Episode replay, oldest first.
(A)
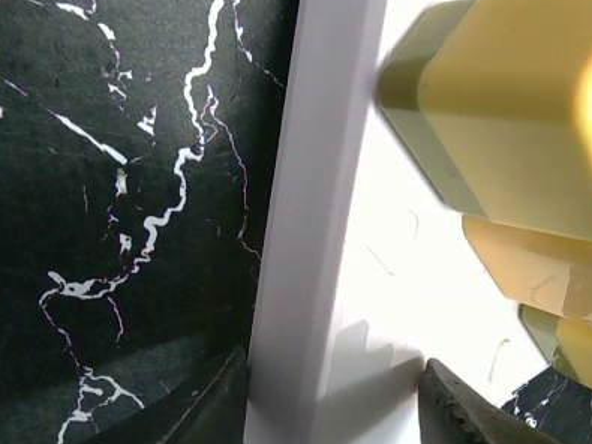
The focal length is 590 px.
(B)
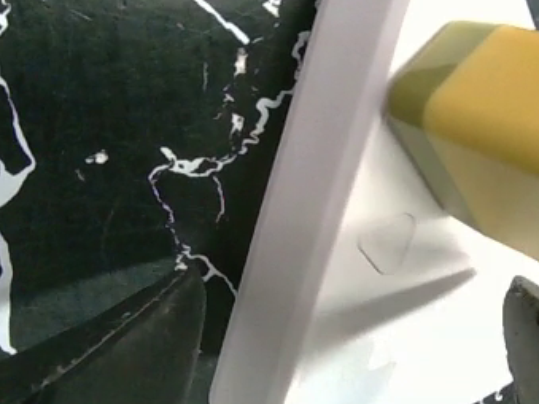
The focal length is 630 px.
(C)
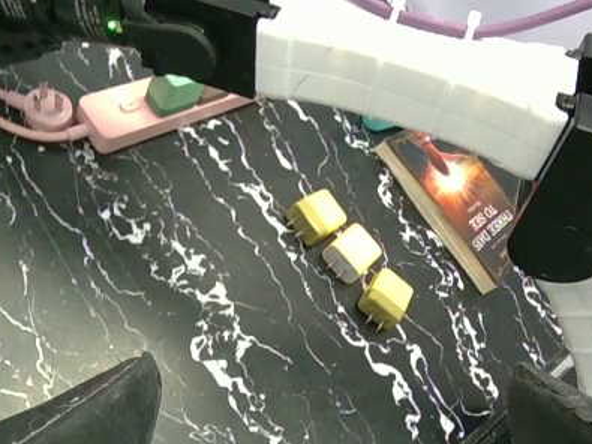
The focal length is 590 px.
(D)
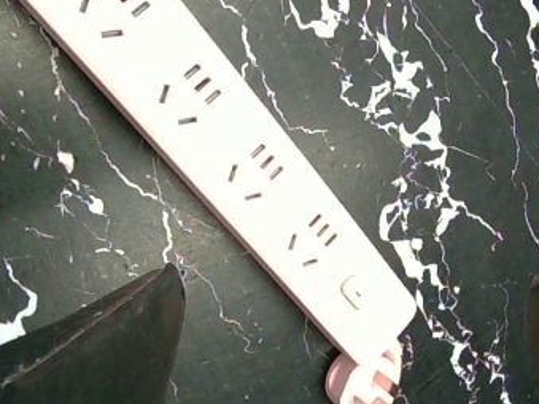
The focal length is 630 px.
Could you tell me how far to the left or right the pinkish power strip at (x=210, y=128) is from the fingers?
Estimate: 2.3 in left.
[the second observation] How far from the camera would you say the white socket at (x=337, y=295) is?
Roughly 5.2 in.
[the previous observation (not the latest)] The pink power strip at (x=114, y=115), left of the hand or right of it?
Going by the photo, left.
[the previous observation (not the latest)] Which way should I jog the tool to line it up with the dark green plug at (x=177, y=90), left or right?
Left.
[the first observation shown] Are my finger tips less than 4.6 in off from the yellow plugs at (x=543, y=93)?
yep
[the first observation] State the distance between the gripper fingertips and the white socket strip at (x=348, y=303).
My estimate: 1.1 in.
